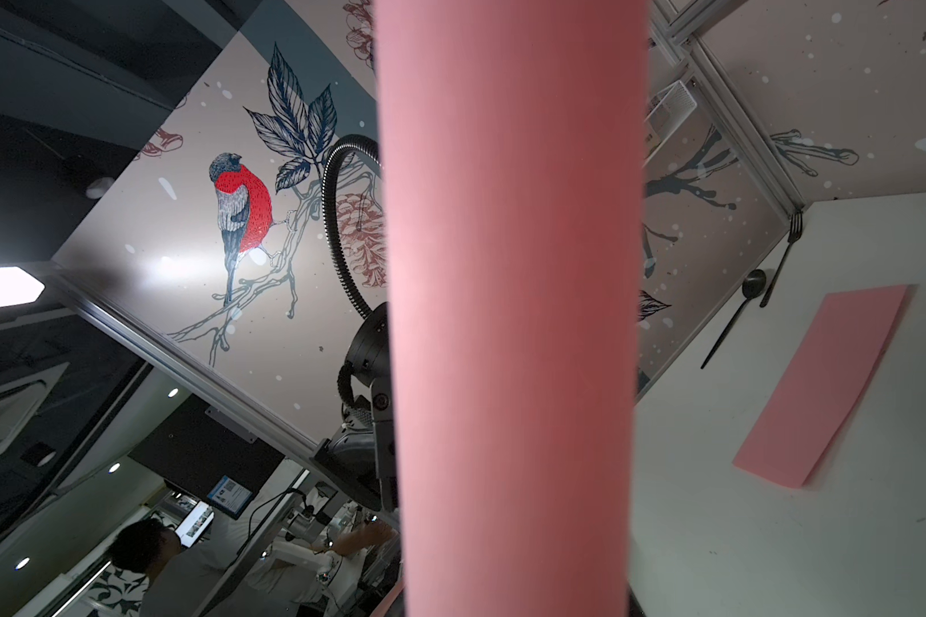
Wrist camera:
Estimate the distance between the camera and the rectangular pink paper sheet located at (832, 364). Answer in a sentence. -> I'd estimate 51.9 cm.
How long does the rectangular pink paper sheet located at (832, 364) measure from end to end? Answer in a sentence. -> That's around 30.0 cm.
